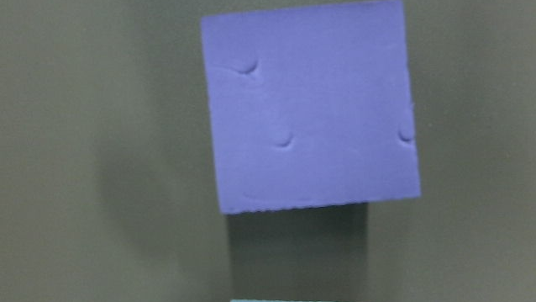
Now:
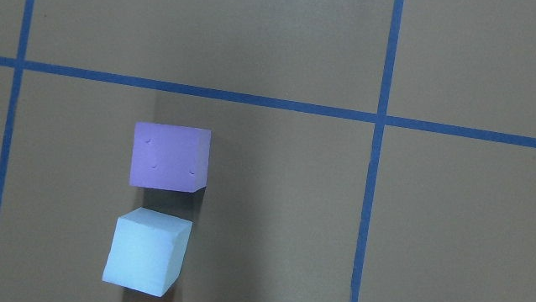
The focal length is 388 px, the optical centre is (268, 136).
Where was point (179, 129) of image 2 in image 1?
[341, 9]
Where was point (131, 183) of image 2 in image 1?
[226, 208]
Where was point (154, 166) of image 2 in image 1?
[285, 140]
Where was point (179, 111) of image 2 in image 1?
[269, 4]
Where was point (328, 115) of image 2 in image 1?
out of view
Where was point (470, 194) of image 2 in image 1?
out of view
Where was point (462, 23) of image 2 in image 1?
out of view
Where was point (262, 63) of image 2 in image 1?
out of view
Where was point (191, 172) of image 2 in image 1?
[406, 134]
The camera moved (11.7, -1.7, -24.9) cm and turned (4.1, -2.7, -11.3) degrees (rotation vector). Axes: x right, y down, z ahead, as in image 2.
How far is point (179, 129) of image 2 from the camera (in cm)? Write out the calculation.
Match in image 1: (341, 9)
Lens distortion: small
With the camera's turn undone = (341, 9) rotated by (-4.1, 2.7, 11.3) degrees = (379, 56)
Parallax in x = 379 - 179 = 200 px
Pixels from centre = 379 - 268 = 111 px
Depth = (focal length · move right - pixels from centre · move ahead) / parallax = (388 · 11.7 - 111 · (-24.9)) / 200 = (4539.6 - (-2763.9)) / 200 = 7303.5 / 200 = 36.5 cm
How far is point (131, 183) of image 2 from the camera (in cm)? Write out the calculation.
Match in image 1: (226, 208)
Lens distortion: small
With the camera's turn undone = (226, 208) rotated by (-4.1, 2.7, 11.3) degrees = (228, 229)
Parallax in x = 228 - 131 = 97 px
Pixels from centre = 228 - 268 = -40 px
Depth = (focal length · move right - pixels from centre · move ahead) / parallax = (388 · 11.7 - (-40) · (-24.9)) / 97 = (4539.6 - 996) / 97 = 3543.6 / 97 = 36.5 cm
